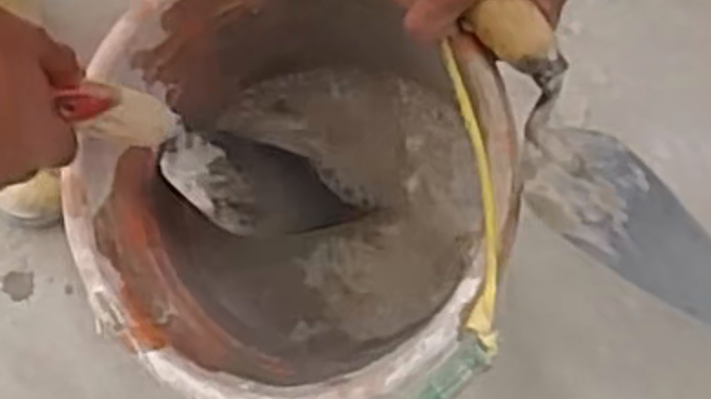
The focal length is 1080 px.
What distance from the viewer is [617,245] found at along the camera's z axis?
57.5cm

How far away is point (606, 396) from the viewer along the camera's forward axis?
0.93 m

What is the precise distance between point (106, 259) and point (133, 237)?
0.116 feet

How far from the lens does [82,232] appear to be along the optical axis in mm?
659

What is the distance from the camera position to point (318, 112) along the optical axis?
0.78m

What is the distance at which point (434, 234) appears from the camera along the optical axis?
76.0 centimetres

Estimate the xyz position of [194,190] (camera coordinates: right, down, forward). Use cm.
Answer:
(-10.2, -0.6, 67.4)

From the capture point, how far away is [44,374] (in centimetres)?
89.4

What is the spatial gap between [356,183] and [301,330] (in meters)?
0.11

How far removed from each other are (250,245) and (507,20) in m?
0.27

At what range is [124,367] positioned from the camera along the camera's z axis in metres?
0.90

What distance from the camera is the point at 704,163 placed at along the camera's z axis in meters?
1.01

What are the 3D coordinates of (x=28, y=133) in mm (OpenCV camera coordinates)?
(-158, -32, 508)

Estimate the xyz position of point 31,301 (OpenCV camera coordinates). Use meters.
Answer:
(-0.280, 0.088, 0.912)

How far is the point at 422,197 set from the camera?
76.7cm
